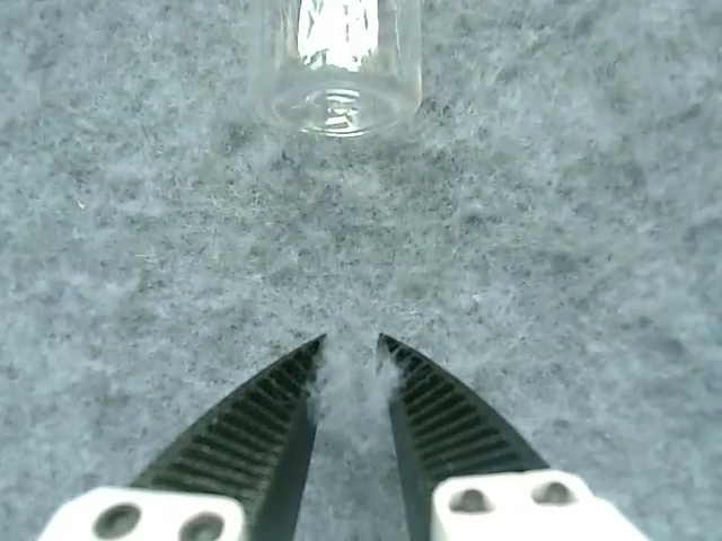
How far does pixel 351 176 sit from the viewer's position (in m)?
0.141

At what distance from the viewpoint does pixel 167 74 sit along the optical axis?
0.149 meters

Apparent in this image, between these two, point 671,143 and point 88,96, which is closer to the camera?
point 671,143

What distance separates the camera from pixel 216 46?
0.487 feet

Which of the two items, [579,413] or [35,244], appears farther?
[35,244]

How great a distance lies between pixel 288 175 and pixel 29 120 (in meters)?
0.082

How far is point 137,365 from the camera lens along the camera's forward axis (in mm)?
142

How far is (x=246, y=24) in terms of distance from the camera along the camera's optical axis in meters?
0.148

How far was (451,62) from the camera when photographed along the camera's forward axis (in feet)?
0.460

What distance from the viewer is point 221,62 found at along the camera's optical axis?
0.148 meters

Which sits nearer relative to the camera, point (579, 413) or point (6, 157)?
point (579, 413)

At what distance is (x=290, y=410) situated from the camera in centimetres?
10.4

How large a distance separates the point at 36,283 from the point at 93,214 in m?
0.026

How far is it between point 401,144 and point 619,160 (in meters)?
0.057

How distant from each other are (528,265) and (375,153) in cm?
5.1

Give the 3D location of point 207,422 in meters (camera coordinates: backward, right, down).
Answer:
(-0.098, -0.029, 0.029)

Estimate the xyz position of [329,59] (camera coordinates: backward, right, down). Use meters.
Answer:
(-0.143, -0.009, -0.059)

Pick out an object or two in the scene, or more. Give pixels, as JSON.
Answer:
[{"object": "loose bottle", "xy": [340, 56]}]
